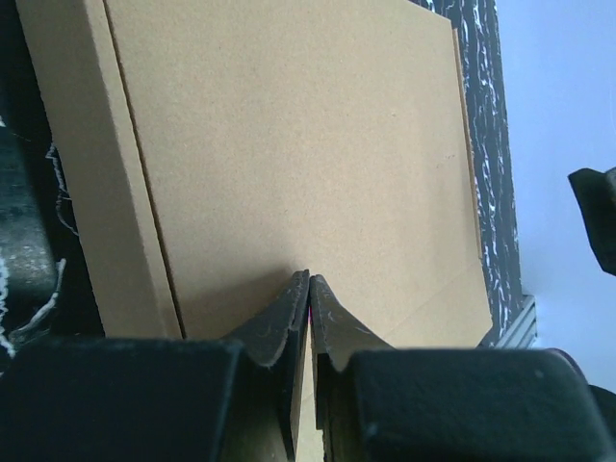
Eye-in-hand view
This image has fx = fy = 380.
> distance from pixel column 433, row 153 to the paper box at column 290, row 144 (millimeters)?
Estimated: 131 millimeters.
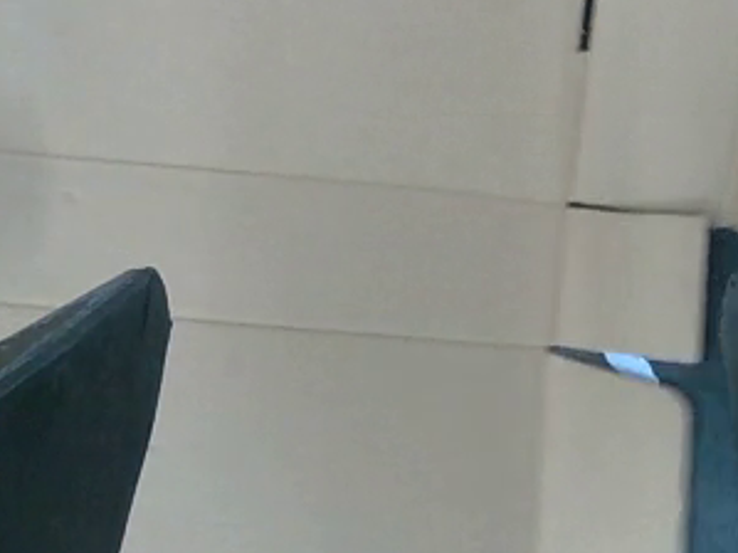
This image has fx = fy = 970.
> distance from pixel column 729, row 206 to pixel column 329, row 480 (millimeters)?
Estimated: 186 millimeters.
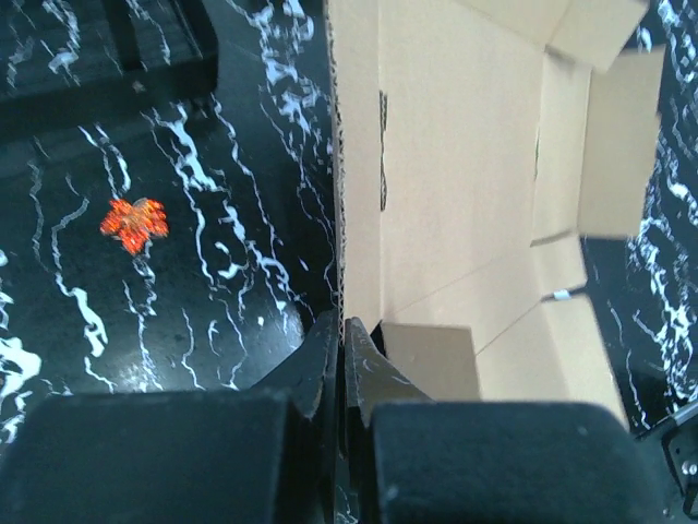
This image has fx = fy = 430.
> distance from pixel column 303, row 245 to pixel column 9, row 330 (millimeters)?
Estimated: 224 millimeters.
